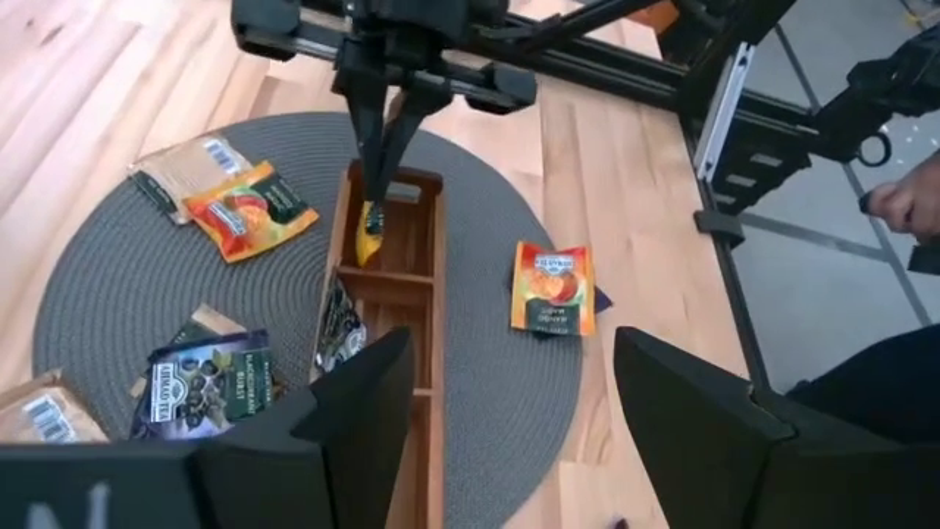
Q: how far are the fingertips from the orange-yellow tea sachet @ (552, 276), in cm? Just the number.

28.8

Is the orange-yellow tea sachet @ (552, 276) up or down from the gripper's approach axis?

down

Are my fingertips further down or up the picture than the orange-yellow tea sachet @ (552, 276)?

down

